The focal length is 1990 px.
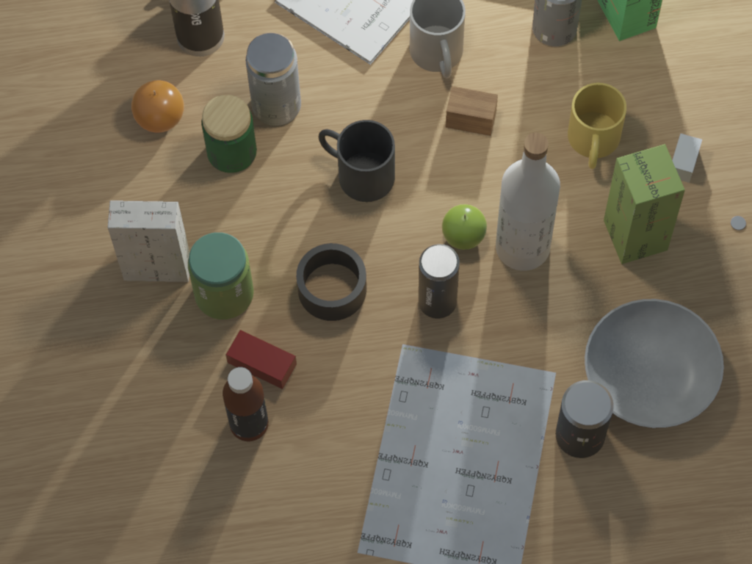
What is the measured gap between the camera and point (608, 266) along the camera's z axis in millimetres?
2740

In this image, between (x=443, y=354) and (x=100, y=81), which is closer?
(x=443, y=354)

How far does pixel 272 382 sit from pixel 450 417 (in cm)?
24.2

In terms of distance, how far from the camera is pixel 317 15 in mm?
2896

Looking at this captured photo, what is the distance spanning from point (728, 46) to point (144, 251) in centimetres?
90.1

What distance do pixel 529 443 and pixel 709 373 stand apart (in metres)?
0.26

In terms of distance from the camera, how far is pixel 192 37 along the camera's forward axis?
283.3 cm

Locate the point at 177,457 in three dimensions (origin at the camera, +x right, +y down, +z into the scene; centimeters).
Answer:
(-26.3, 23.3, 263.4)

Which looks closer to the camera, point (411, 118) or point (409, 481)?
point (409, 481)

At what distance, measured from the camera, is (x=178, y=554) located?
2.58 m

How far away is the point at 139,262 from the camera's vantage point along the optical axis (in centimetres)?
268.2

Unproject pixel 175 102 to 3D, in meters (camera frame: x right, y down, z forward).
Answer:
(-0.280, -0.251, 2.788)

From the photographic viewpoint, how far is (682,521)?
259.0 cm

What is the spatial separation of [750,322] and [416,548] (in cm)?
55.4

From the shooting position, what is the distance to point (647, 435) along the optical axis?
2639mm

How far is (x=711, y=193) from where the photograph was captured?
278.3 cm
